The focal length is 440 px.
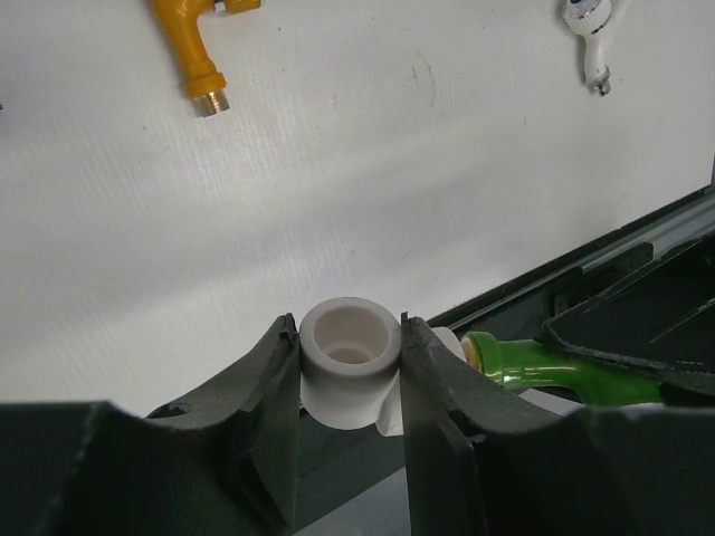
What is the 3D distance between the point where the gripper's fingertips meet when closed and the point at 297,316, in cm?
23.8

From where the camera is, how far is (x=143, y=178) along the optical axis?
295mm

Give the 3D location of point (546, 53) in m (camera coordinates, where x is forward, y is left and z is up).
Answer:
(0.430, -0.185, 0.220)

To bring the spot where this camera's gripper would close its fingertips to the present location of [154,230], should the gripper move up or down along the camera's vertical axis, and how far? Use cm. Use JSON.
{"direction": "up", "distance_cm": 4.9}

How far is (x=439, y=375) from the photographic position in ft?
0.301

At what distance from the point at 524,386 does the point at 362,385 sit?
8.1 centimetres

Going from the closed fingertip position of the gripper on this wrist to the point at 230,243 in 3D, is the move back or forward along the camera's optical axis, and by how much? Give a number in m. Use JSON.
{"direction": "forward", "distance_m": 0.186}

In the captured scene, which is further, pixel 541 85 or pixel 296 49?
pixel 541 85

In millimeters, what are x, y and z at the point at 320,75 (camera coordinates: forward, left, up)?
(332, 30, 152)

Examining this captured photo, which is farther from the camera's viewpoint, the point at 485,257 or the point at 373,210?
the point at 485,257

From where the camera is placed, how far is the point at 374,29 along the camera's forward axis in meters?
0.342

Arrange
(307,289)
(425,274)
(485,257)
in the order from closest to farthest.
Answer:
(307,289) < (425,274) < (485,257)

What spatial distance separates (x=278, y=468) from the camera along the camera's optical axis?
9.1 centimetres

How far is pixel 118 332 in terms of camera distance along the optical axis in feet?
1.033

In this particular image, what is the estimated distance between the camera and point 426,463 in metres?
0.092

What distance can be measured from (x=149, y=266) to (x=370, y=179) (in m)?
0.188

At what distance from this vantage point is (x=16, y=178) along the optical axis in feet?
0.861

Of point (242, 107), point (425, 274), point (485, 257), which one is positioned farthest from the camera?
point (485, 257)

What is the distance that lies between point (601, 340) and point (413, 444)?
0.095 meters

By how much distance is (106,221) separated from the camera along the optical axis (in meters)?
0.292

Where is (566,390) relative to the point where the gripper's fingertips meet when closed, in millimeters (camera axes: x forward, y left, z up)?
(31, -87, -30)

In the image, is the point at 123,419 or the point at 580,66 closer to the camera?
the point at 123,419

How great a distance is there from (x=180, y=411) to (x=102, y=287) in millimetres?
276

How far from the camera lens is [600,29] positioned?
0.421m

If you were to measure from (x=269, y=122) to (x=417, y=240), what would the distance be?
0.570 feet

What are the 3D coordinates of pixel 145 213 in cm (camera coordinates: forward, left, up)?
(30.2, 14.8, 4.2)

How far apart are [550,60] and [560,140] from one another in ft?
0.271
